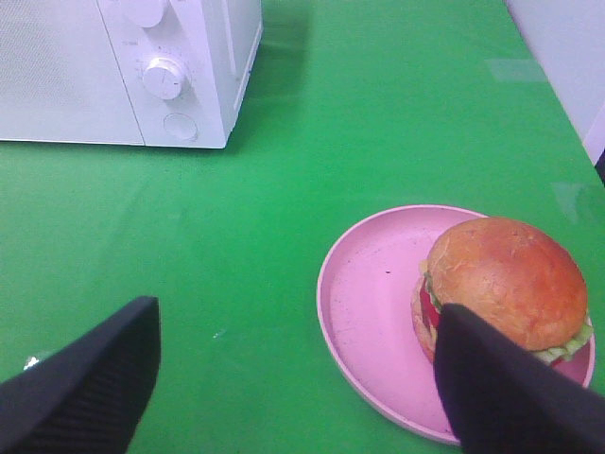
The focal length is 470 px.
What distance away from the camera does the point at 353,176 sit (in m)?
0.51

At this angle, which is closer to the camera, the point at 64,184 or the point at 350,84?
the point at 64,184

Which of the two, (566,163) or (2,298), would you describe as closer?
(2,298)

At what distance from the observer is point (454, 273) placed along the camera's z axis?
0.32 m

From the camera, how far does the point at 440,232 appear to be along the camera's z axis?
442mm

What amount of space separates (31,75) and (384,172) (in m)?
0.37

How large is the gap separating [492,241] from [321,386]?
162mm

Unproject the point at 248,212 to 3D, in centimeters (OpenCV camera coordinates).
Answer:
(-5.5, 0.3, 47.8)

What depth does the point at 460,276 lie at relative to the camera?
0.31 meters

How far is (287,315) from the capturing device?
1.300ft

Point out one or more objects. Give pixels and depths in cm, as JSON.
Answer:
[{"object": "green tabletop", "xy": [378, 113], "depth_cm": 58.5}, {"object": "burger", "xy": [506, 284], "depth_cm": 29.7}, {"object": "pink plate", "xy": [364, 303], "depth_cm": 39.8}]

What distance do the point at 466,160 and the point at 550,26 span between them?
0.26 m

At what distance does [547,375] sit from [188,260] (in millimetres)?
385

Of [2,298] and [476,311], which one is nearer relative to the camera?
[476,311]

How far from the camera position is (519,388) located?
8.2cm

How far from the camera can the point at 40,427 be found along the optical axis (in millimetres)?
63

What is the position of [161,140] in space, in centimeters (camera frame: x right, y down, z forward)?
(-15.5, -7.5, 52.0)

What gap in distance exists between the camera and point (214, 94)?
1.549 feet
